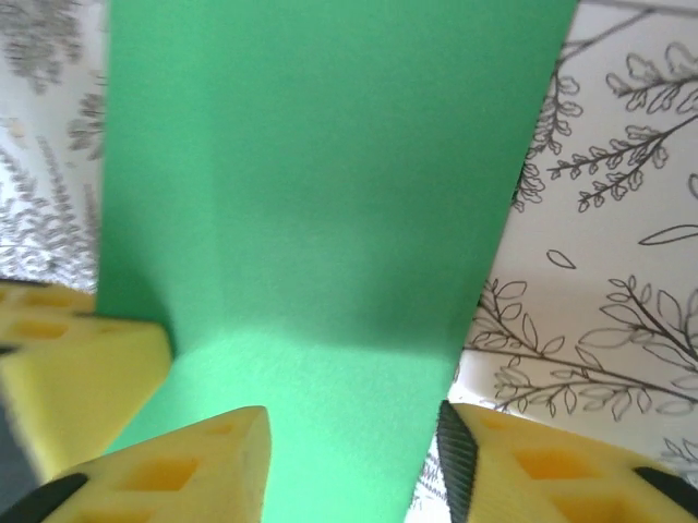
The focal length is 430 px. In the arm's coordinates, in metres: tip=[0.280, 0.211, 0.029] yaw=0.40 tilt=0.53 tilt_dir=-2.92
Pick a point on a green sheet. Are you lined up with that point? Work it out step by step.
Green sheet: at (316, 157)
Where the gripper would land: (391, 381)
Offset right in the picture ~ -0.018 m
Offset up in the picture ~ 0.055 m
Picture right, in the arm's axes = (cos(yaw), sin(yaw)) = (cos(0.40), sin(0.40)) = (0.921, 0.389)
Picture up, in the arm's axes = (-sin(yaw), cos(yaw)) = (-0.389, 0.921)
Move = offset right * picture right + offset up * picture up = -0.018 * (0.921, 0.389) + 0.055 * (-0.389, 0.921) = (-0.038, 0.044) m
Goal = tip + move = (0.280, 0.211) + (-0.038, 0.044) = (0.242, 0.255) m
Length of the move = sqrt((-0.038)**2 + 0.044**2) = 0.058 m
Lined up (within 0.02 m)? 0.058 >= 0.02, so no
